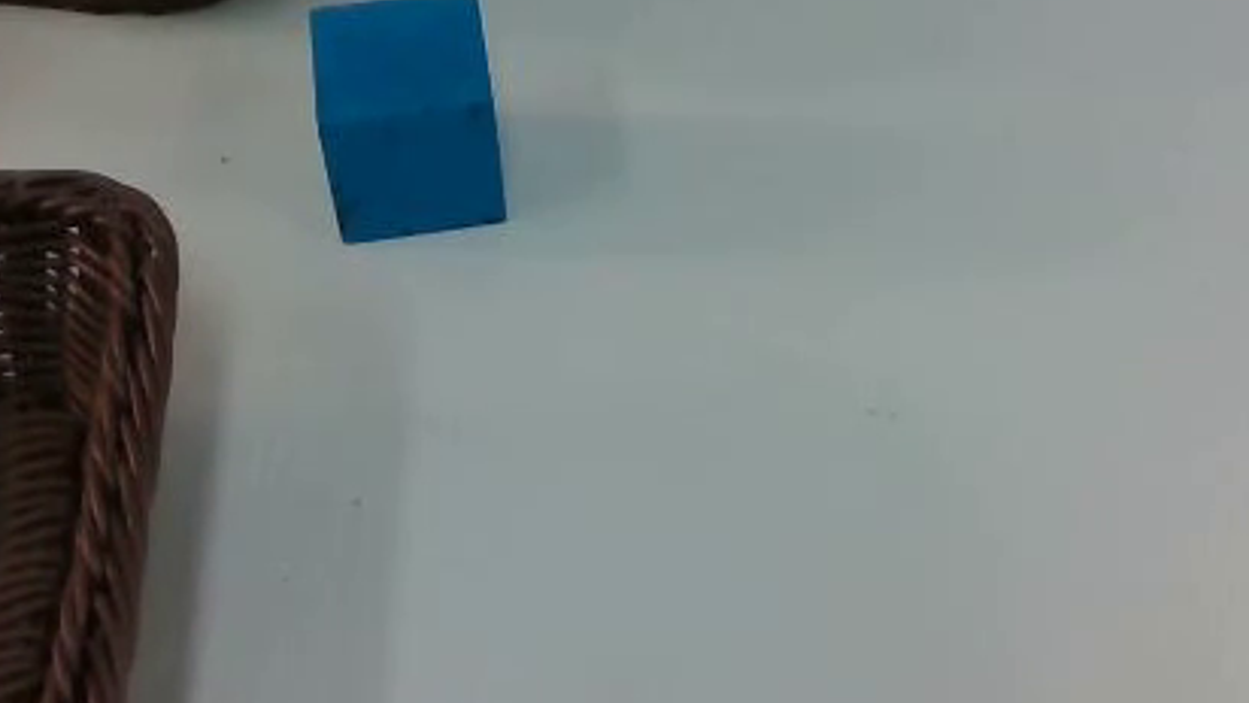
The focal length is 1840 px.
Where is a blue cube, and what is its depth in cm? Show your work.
Position in the image: (407, 110)
Edge pixels: (390, 0), (424, 234)
Size in pixels = √((424 − 390)² + (234 − 0)²) = 236 px
Physical size ≈ 6.7 cm
Depth = focal length × physical size ÷ size in pixels = 1840 × 6.7 ÷ 236 = 52.2 cm
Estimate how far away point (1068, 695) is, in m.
0.430
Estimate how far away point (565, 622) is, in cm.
45.0
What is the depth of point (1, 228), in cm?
46.4
